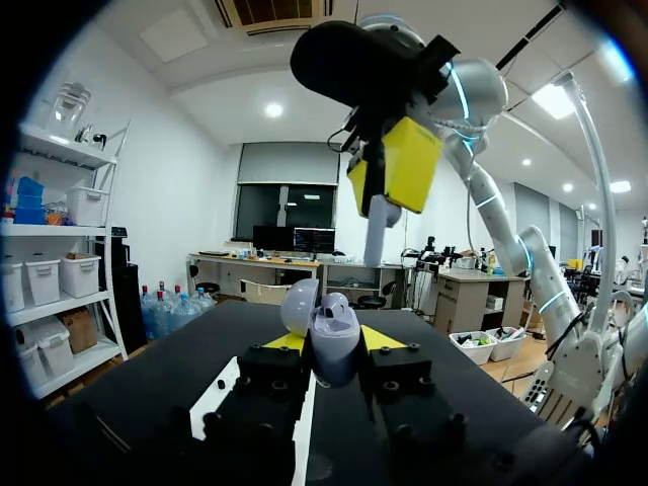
point (x=505, y=341) vs the earbud near (x=375, y=227) depth delta: 105 centimeters
estimated depth of point (x=299, y=335): 10 centimeters
point (x=476, y=235) depth (from camera): 283 centimeters
distance camera to point (x=334, y=361): 9 centimeters
depth to point (x=321, y=196): 309 centimeters
extra depth of point (x=473, y=308) over point (x=474, y=358): 35 centimeters
Euclidean the earbud near (x=375, y=227)–point (x=299, y=335): 6 centimeters
